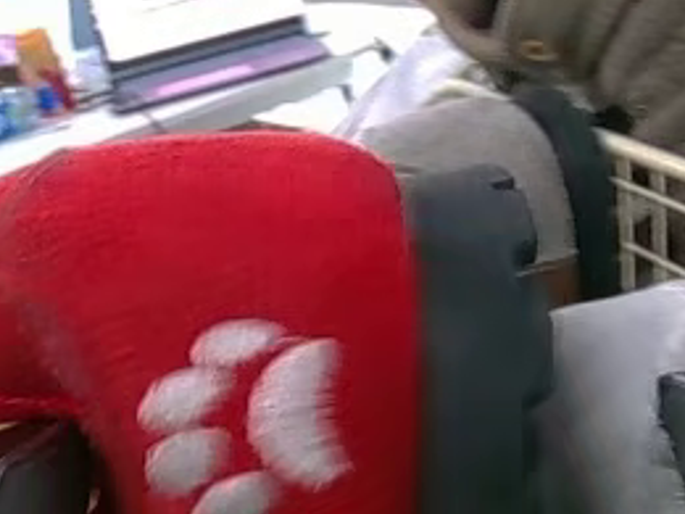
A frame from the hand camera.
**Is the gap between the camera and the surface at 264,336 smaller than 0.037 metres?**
no

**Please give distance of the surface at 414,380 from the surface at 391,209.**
about 0.015 metres

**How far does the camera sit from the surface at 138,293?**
about 0.087 metres

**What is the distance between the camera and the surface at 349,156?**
about 0.095 metres

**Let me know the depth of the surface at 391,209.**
about 0.093 metres

